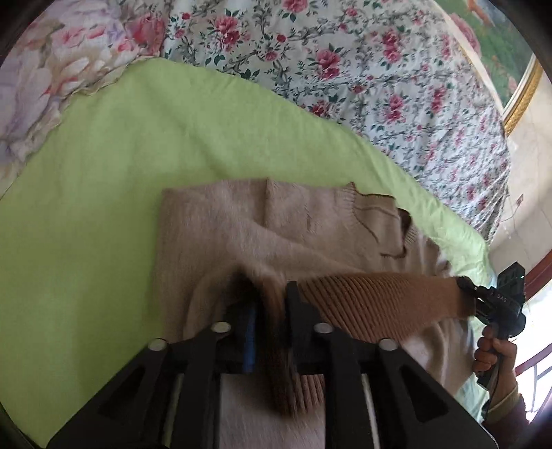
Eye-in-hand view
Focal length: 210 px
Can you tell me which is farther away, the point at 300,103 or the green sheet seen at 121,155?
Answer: the point at 300,103
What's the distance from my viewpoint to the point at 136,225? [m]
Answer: 0.131 m
